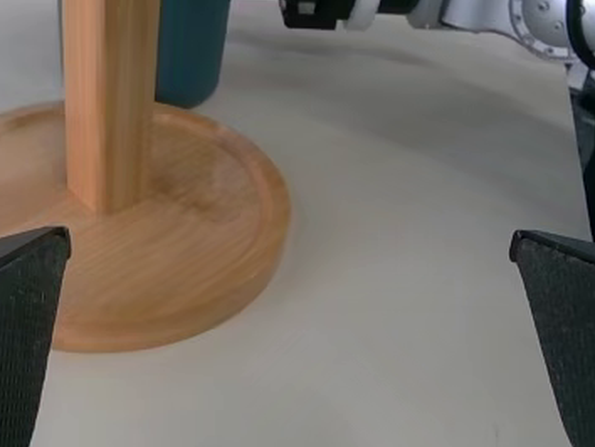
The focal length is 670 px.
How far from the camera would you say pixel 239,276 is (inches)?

roughly 8.3 inches

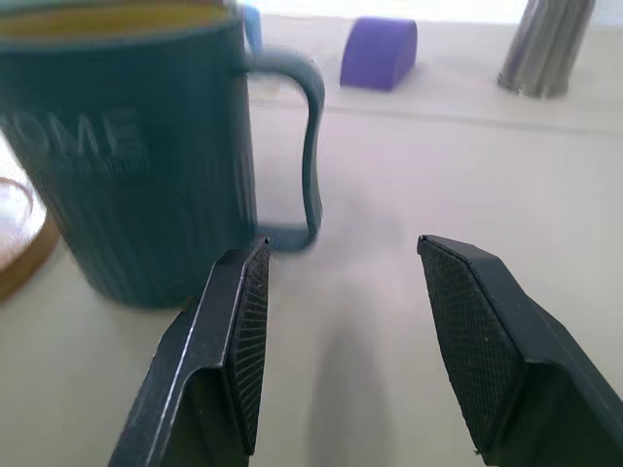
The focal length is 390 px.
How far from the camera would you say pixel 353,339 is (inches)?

roughly 5.7 inches

